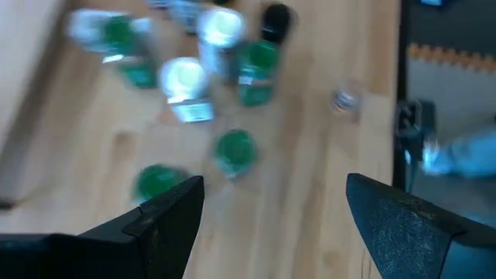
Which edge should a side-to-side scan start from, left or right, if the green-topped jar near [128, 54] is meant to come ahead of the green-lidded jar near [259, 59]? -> Left.
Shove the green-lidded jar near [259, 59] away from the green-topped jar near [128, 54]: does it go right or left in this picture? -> Right.
